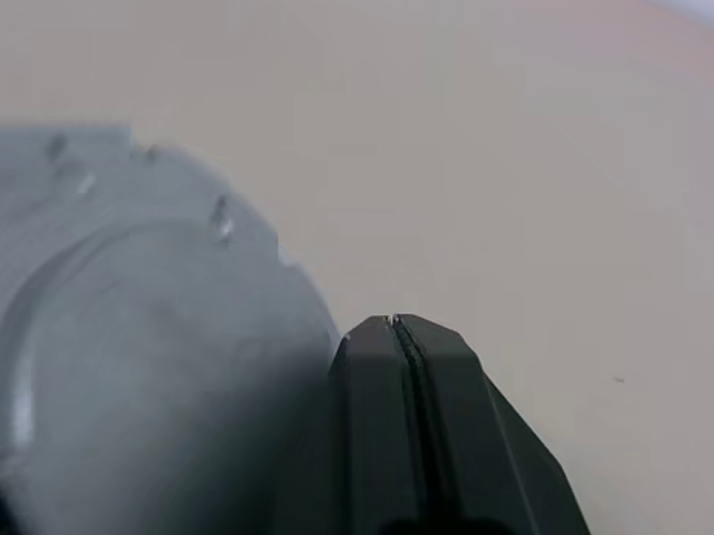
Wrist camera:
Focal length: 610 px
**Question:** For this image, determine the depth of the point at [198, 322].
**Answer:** It's 94mm away.

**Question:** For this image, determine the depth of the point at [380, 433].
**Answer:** It's 65mm away.

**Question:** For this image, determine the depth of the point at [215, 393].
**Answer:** It's 84mm away.

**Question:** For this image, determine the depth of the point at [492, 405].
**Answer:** It's 70mm away.

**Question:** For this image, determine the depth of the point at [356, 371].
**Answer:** It's 73mm away.

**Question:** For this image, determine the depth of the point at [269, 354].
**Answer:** It's 92mm away.

